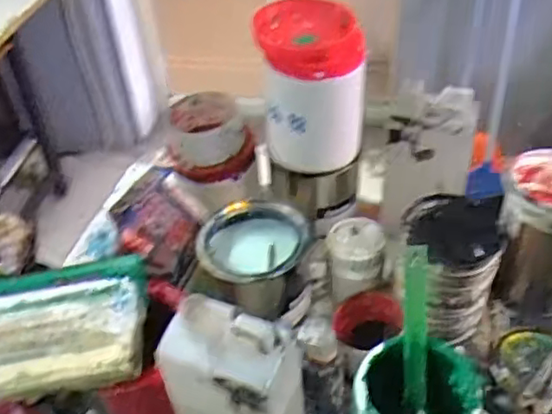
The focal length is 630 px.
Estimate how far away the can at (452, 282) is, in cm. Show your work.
Opposite edges: (453, 194), (453, 344)
Physical size ≈ 16.0 cm
Size in the image = 344 − 194 = 150 px
Depth = focal length × physical size / size in the image = 630 × 16.0 / 150 = 67.2 cm
